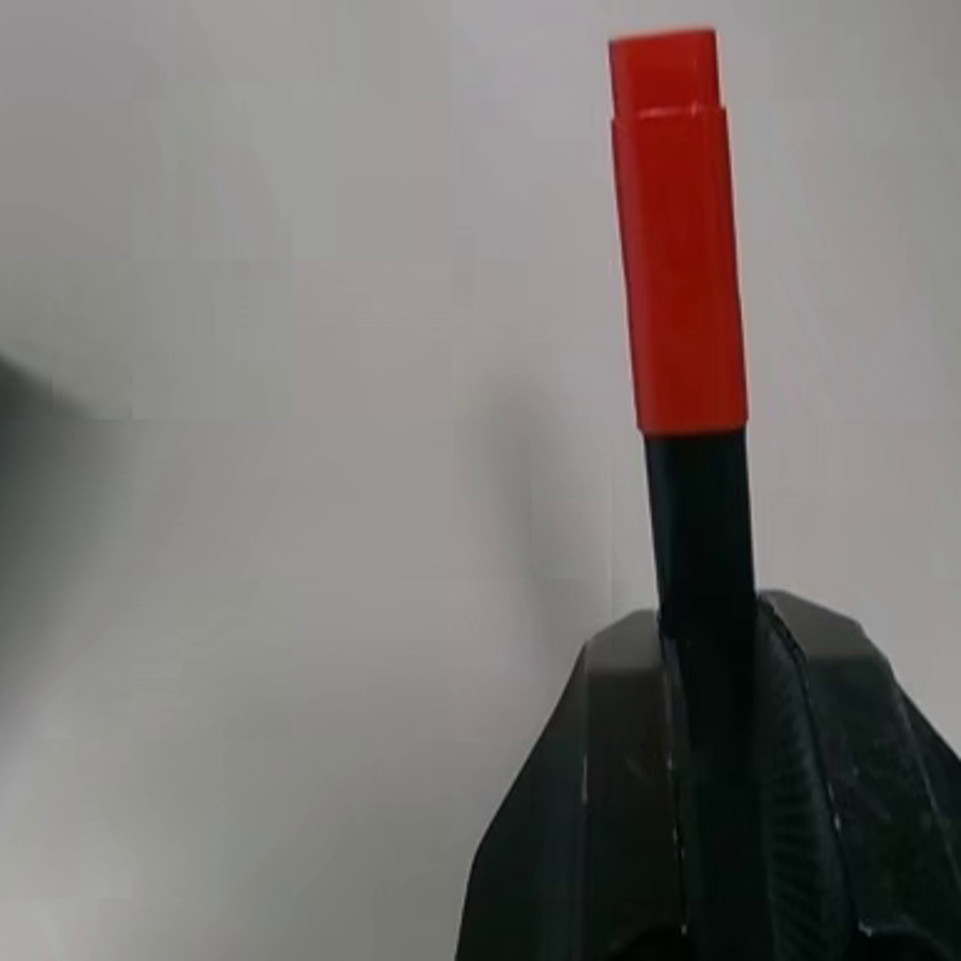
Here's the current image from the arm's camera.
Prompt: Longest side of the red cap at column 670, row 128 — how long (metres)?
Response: 0.032 meters.

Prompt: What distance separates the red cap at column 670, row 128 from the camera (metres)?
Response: 0.078 meters.

